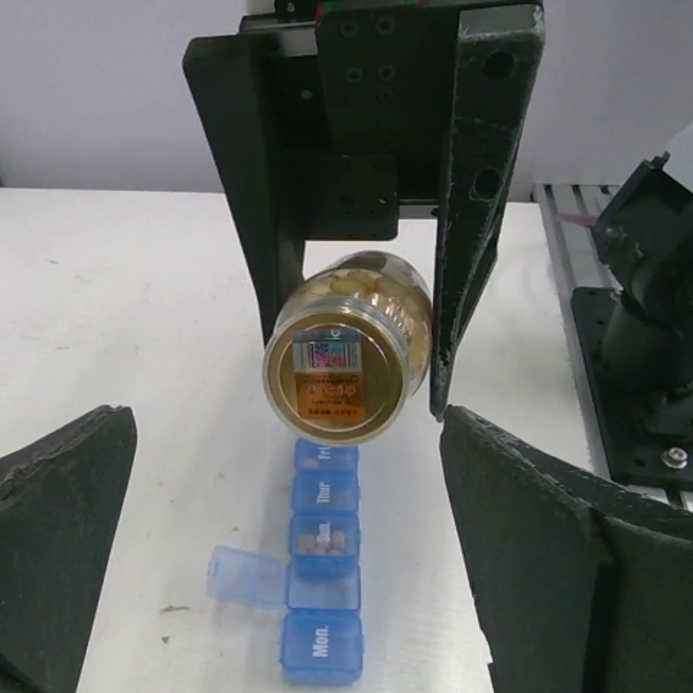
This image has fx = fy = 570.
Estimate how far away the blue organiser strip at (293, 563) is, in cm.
29.8
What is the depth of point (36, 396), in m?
0.447
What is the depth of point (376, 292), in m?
0.169
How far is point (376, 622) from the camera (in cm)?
29.6
